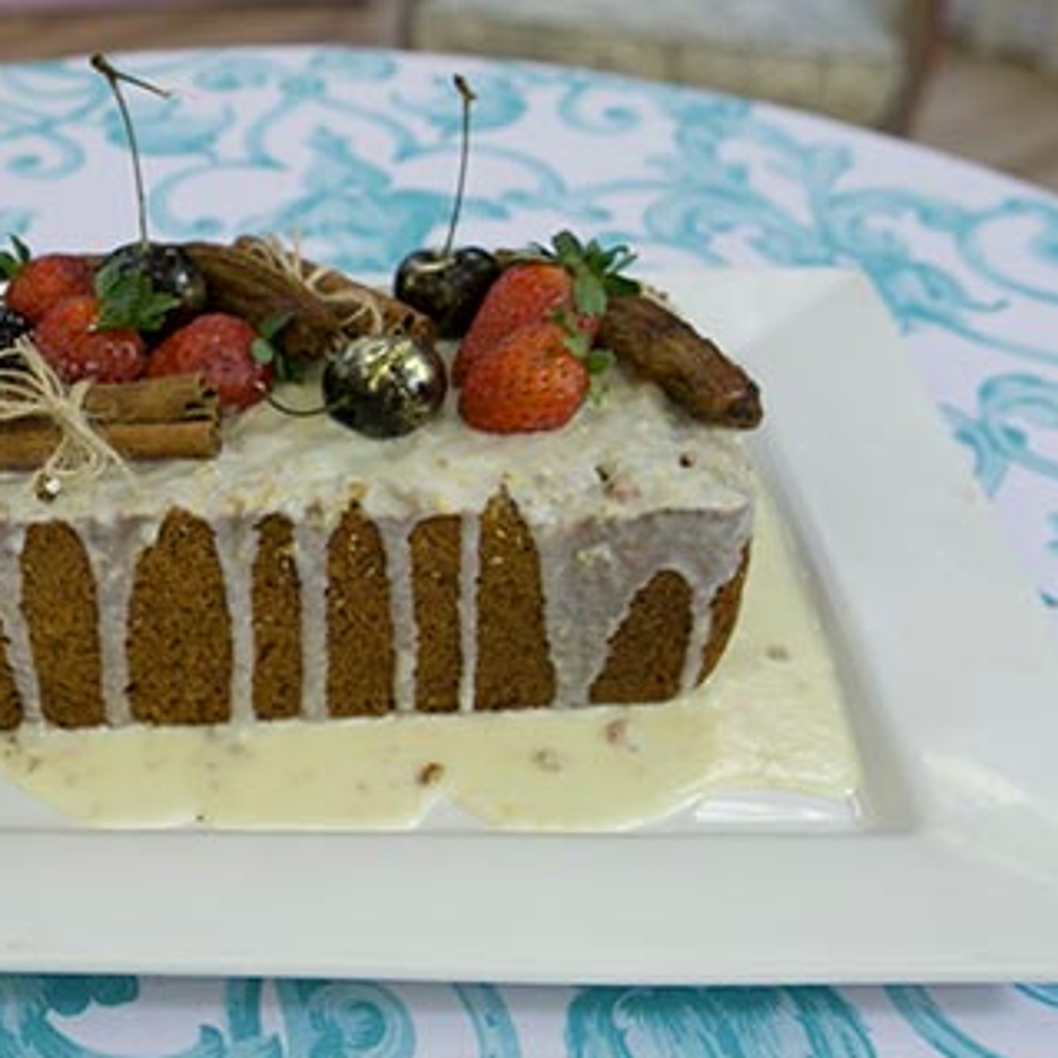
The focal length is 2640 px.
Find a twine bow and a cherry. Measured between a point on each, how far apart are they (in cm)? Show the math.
Twine bow: pixel (44, 402), depth ≈ 69.0 cm
Cherry: pixel (147, 253), depth ≈ 73.6 cm
Gap across the image ≈ 5.1 cm
Depth gap = 73.6 − 69.0 = 4.6 cm
Total distance = √(gap across the image² + depth gap²) = √(5.1² + 4.6²) = 6.9 cm
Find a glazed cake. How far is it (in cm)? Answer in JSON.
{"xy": [154, 568], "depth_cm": 70.6}
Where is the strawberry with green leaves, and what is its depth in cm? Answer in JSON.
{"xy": [548, 296], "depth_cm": 72.5}
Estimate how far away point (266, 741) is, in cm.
71.1
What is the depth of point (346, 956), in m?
0.620
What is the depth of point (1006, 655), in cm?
69.6
